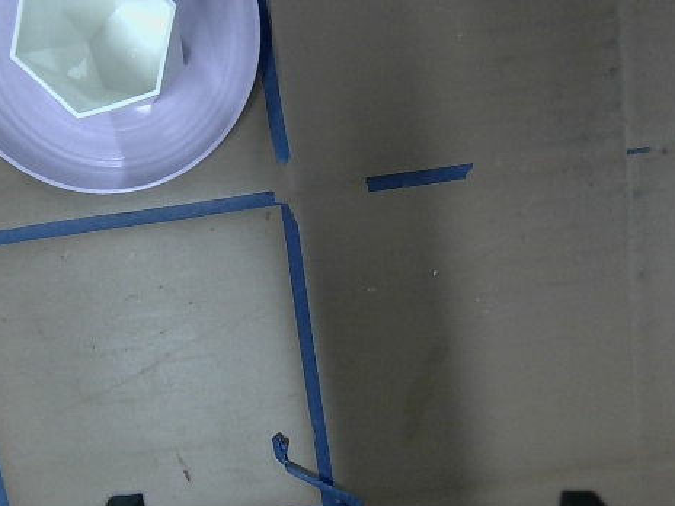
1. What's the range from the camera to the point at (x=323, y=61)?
Roughly 44.8 centimetres.
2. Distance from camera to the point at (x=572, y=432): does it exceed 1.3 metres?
No.
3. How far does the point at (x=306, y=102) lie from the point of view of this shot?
Roughly 45.2 centimetres.
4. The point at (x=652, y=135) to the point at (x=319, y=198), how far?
Roughly 23.5 centimetres.
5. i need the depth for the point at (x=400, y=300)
Roughly 48.4 centimetres.
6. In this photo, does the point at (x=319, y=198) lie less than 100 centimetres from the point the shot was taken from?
Yes.
